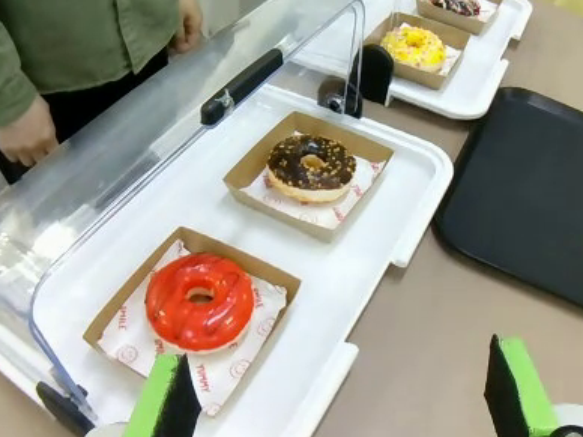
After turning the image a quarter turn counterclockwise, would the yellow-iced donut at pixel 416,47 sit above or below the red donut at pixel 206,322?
above
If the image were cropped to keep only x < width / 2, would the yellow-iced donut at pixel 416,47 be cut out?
yes
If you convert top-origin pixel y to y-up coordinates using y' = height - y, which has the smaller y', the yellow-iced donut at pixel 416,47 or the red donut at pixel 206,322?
the red donut
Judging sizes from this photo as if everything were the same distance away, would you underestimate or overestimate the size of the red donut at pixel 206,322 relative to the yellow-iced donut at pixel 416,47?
overestimate
